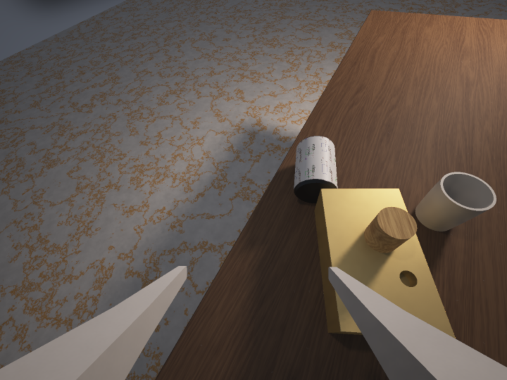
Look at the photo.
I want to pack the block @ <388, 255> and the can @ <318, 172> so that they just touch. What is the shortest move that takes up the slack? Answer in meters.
0.010
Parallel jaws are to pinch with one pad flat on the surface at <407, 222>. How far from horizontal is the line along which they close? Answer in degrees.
90
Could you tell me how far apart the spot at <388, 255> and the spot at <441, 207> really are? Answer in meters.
0.129
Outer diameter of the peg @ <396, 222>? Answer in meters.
0.042
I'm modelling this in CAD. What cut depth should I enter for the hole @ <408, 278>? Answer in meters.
0.017
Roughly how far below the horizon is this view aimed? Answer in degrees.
56
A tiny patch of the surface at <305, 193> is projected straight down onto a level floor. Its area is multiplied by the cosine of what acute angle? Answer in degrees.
90
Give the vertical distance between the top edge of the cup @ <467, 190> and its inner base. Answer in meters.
0.078
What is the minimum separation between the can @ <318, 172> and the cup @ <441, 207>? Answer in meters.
0.137
